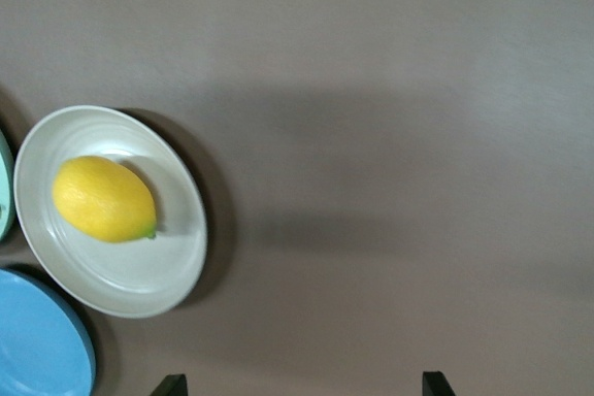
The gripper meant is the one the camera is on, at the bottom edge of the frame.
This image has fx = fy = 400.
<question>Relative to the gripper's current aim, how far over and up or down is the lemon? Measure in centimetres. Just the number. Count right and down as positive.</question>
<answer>[-16.8, -6.9]</answer>
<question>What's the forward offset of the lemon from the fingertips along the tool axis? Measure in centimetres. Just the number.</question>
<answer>16.1</answer>
